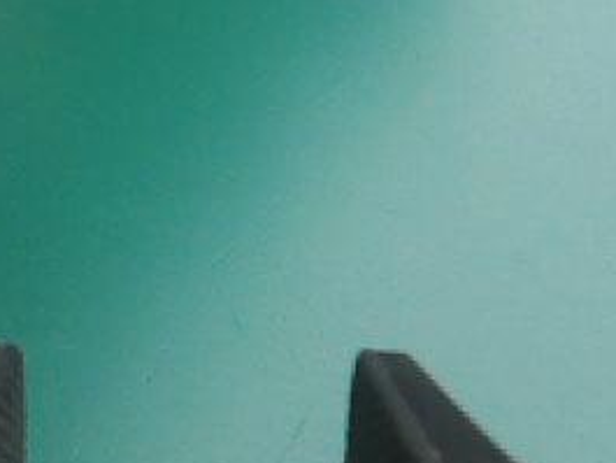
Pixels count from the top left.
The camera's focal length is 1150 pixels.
**Is the surface at (296, 198) nearer the camera than the surface at (600, 22) is? Answer yes or no.**
Yes

**What's the camera's distance to the surface at (112, 303)?**
That's 0.503m.

**The surface at (410, 131) vs the surface at (108, 343): is the first one nearer the camera? Answer yes or no.**
No

**Camera-to-surface at (442, 182) range?**
The surface at (442, 182) sits about 0.561m away.

**Q: distance between the surface at (112, 303) and the surface at (410, 131)?**
It's about 0.177m.

**What's the distance between the surface at (442, 182) and the surface at (108, 343)?**
approx 0.180m

**What's the depth of the surface at (19, 187) in this frame?**
About 0.538m.

